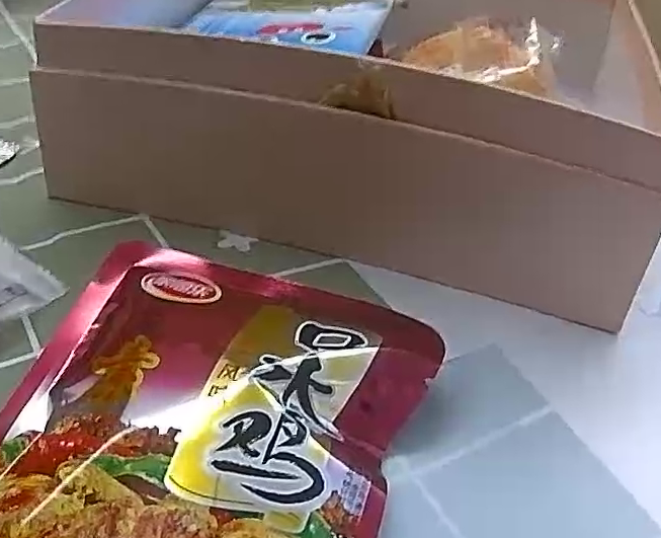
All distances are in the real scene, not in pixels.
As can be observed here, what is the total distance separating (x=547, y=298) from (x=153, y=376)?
0.400 feet

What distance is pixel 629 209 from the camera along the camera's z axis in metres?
0.20

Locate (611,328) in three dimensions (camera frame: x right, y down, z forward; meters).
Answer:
(0.088, 0.016, 0.225)

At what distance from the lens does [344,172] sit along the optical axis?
0.726ft

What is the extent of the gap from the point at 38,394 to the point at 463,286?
0.425 feet

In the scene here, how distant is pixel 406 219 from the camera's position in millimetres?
224

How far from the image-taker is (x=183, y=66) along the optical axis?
21.4 centimetres

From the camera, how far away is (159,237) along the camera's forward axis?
24.0cm

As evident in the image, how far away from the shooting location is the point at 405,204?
22.2cm

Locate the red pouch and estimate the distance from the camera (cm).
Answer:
[184,506], 15.0 cm

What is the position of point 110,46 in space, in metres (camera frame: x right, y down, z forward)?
(-0.064, -0.070, 0.216)

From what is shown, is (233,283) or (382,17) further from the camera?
(382,17)

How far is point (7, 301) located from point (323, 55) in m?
0.11

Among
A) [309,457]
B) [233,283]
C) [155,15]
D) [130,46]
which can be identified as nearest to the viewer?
[309,457]

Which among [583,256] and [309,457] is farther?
[583,256]

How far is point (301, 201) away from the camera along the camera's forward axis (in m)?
0.23

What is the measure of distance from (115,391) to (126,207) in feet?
0.32

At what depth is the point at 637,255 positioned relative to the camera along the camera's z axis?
0.21m
